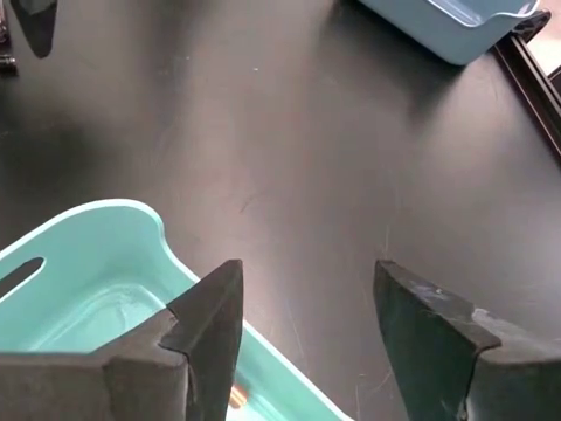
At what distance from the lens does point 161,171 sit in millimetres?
286

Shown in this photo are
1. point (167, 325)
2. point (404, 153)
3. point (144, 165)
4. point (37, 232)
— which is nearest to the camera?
point (167, 325)

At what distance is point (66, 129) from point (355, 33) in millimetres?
311

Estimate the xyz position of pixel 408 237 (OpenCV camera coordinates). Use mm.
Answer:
(108, 23, 326)

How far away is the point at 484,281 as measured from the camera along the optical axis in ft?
1.083

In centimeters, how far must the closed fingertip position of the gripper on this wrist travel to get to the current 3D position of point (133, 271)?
15.1

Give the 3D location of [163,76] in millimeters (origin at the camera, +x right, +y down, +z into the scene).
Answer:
(-100, -114, 321)

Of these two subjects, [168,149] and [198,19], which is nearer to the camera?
[168,149]

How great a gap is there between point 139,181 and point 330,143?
0.165 metres

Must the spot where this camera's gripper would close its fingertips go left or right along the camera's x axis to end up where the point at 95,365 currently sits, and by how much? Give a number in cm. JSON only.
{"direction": "left", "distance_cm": 2.5}

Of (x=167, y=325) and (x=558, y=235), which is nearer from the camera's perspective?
(x=167, y=325)

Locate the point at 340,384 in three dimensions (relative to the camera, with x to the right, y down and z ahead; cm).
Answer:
(4.1, 11.8, 25.9)

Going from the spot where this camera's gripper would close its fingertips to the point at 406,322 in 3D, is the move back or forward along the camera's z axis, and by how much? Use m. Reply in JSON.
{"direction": "back", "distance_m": 0.025}

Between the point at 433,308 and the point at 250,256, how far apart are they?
209 millimetres

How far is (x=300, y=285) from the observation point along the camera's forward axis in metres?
0.281

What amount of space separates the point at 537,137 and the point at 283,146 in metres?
0.301

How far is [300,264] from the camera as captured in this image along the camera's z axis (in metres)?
0.288

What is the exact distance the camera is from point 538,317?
0.330 metres

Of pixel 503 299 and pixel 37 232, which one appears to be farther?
pixel 503 299

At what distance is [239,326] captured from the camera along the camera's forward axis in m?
0.097

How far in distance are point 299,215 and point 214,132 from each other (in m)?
0.097

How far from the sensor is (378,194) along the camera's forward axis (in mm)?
334

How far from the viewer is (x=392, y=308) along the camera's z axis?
0.300ft

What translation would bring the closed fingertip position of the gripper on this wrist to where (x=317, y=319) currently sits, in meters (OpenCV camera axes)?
(0.019, 0.059, 0.165)

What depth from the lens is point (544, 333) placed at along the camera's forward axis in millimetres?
325

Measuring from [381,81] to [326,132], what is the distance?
0.103m

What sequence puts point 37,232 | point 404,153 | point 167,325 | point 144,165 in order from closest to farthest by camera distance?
1. point 167,325
2. point 37,232
3. point 144,165
4. point 404,153
